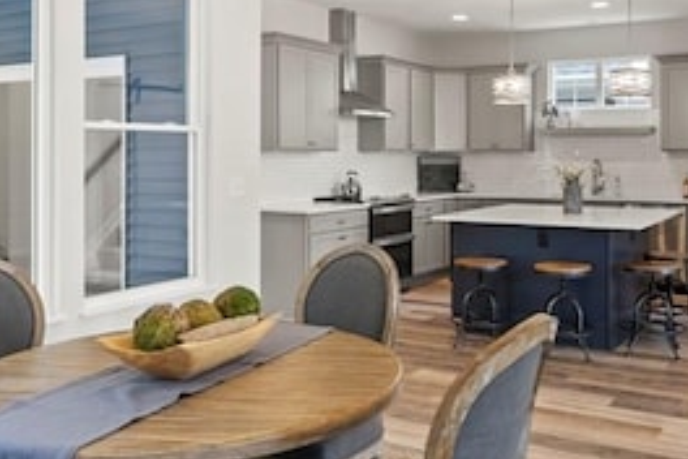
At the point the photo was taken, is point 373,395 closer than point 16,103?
Yes

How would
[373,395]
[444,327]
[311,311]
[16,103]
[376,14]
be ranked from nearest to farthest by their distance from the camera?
[373,395], [311,311], [16,103], [444,327], [376,14]

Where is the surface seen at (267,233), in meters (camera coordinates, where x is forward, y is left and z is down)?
(6.35, 0.59, 0.01)

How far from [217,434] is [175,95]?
2.98 metres

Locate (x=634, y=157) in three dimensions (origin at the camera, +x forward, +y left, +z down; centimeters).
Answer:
(802, -307, -76)

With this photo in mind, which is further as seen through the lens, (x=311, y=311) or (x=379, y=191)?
(x=379, y=191)

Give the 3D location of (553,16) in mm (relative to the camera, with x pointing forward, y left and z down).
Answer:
(7563, -2114, -2135)

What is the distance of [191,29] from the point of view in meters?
4.35

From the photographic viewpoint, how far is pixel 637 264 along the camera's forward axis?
17.6 feet

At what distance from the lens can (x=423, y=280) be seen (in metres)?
8.15

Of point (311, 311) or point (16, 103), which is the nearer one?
point (311, 311)

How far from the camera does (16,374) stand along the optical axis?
223 centimetres

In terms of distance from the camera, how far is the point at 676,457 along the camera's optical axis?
3.53 meters

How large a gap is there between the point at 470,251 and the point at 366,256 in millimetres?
3040

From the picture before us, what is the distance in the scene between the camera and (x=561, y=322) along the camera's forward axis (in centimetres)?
554

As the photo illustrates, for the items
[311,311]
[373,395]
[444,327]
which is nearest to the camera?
[373,395]

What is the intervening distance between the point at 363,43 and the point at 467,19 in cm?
111

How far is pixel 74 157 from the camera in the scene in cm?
373

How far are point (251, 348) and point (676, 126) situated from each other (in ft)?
21.0

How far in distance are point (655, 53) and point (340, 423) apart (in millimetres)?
7140

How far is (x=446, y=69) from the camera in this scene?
874cm

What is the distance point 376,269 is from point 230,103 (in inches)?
76.4

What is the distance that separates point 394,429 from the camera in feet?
13.2
